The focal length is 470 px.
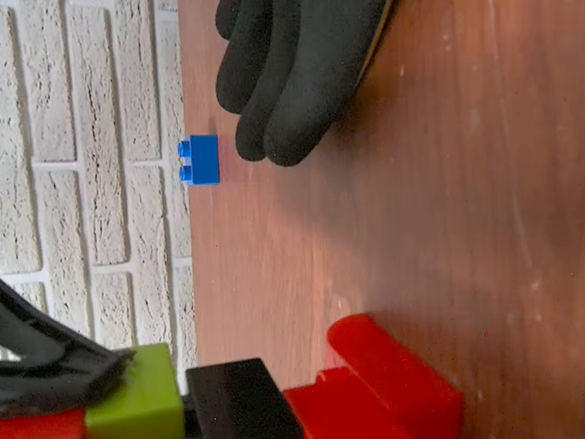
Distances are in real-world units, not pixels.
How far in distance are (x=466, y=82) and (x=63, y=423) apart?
10.7cm

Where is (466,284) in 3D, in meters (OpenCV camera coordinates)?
(0.035, 0.013, 0.094)

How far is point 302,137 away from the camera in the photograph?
0.134m

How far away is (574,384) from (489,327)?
19 mm

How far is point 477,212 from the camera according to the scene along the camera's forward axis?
3.57 inches

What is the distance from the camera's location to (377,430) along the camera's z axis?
95 millimetres

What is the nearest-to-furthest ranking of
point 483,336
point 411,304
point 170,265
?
1. point 483,336
2. point 411,304
3. point 170,265

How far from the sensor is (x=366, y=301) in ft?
0.440

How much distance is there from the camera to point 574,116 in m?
0.071

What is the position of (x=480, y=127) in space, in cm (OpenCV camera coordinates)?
(3.5, -1.6, 8.9)

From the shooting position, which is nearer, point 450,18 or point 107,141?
point 450,18

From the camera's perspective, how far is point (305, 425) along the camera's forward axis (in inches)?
3.84

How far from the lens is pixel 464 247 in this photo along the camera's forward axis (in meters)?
0.094

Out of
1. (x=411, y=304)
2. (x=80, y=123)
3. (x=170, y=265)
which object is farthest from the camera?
(x=170, y=265)

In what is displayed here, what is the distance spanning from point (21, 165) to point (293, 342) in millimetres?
444

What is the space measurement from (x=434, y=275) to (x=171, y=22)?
1.760 feet

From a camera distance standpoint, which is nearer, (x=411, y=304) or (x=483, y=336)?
(x=483, y=336)

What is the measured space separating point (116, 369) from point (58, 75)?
48.8 cm

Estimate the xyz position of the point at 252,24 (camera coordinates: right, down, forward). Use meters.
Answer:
(-0.013, -0.060, 0.165)

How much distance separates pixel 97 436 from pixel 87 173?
1.595 ft

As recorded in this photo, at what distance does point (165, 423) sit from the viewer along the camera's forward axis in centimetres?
10.6

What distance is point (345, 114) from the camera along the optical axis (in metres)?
0.142

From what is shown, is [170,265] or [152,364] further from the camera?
[170,265]
